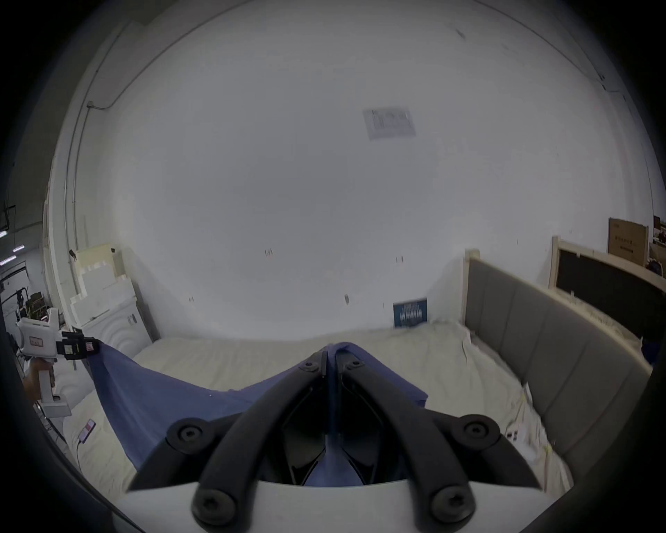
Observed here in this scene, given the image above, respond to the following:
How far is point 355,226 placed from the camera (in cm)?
85.9

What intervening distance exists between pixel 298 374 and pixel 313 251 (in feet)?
2.737

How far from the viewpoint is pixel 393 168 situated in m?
0.781

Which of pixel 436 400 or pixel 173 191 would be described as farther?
pixel 173 191

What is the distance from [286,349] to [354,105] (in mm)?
1213

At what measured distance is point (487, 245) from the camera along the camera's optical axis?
0.816 m

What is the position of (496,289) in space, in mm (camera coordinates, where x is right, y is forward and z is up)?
(579, 539, -81)

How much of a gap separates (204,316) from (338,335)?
0.849m

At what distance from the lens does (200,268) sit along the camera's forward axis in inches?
38.45

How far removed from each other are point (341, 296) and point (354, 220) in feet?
1.192

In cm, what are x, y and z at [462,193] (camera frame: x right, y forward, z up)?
(62.1, 77.3, 35.1)

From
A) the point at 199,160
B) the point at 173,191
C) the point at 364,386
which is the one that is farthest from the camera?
the point at 173,191

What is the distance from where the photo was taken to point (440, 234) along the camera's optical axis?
83.2 centimetres

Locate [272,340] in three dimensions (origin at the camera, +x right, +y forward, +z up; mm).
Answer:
(-340, 1011, -407)

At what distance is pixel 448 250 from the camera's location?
84.6 centimetres

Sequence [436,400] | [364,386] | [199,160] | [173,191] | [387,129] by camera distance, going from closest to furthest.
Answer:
[364,386] → [436,400] → [387,129] → [199,160] → [173,191]

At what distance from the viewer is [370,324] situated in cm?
96.2

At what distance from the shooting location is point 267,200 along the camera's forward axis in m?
0.858

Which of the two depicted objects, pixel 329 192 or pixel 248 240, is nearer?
pixel 329 192

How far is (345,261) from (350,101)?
0.775 meters

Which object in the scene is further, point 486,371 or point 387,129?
point 387,129

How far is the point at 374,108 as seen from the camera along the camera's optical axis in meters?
0.709

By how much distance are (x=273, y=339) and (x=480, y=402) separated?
0.996 m
